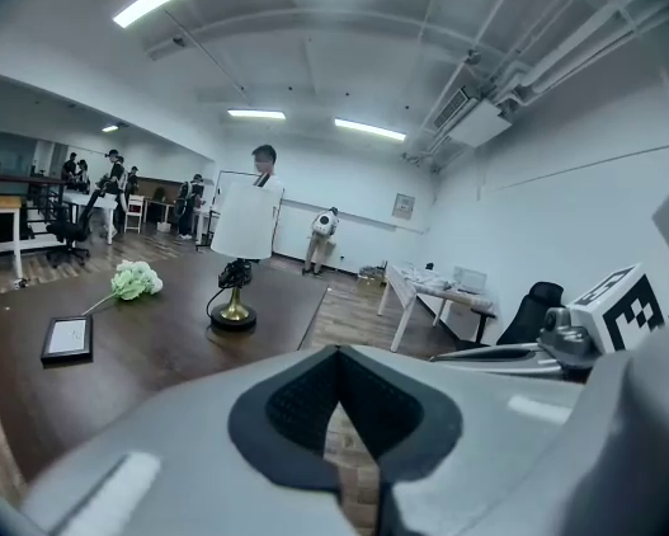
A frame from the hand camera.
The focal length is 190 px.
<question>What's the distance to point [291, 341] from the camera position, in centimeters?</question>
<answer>around 50 centimeters</answer>
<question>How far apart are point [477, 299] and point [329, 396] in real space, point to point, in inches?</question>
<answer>around 82 inches</answer>
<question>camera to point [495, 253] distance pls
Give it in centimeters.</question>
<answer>around 186 centimeters</answer>
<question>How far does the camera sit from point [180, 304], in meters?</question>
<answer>around 0.49 meters</answer>
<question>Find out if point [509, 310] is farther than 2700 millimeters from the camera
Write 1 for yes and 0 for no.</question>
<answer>0</answer>
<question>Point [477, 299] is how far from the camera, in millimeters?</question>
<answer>around 1623 millimeters</answer>
